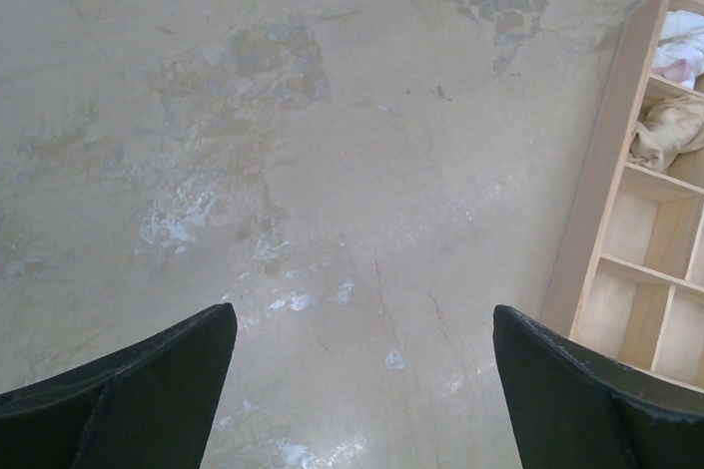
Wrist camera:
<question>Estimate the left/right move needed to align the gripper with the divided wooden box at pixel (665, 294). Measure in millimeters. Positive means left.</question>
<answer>-235</answer>
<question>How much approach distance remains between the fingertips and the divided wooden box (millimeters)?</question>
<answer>118</answer>
